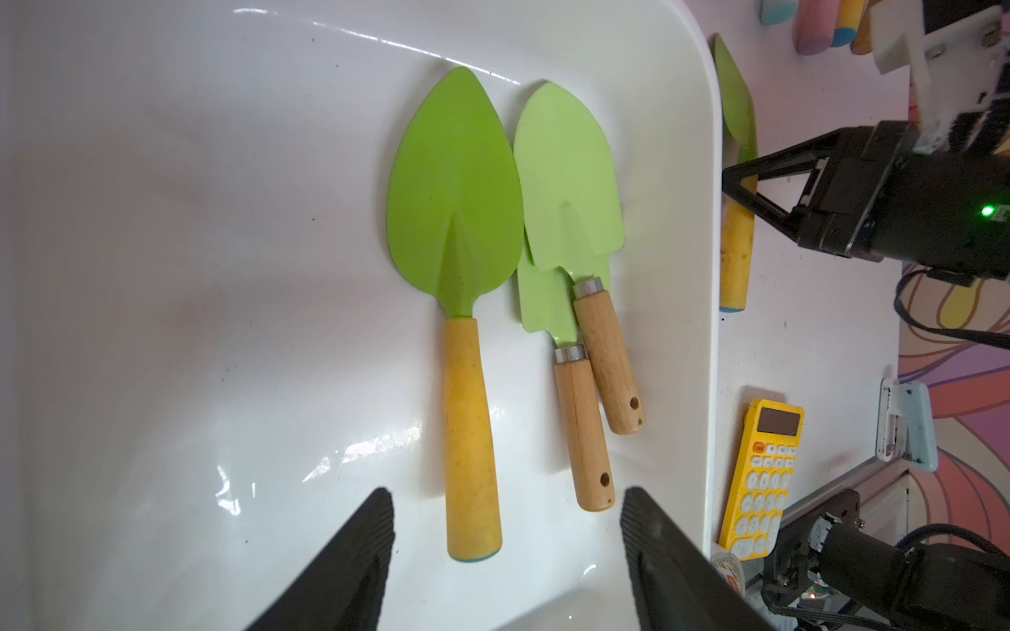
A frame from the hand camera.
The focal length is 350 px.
As for the calculator at pixel (773, 421) and the yellow handle at pixel (471, 482), the farther away is the calculator.
The width across the yellow handle at pixel (471, 482) works out to 0.8 in.
